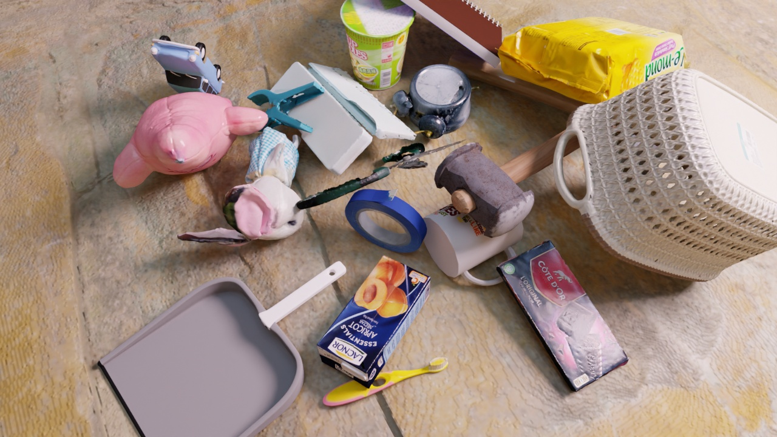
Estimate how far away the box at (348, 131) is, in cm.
73.0
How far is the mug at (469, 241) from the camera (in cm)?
63.4
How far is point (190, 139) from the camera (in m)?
0.604
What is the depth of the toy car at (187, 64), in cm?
71.7
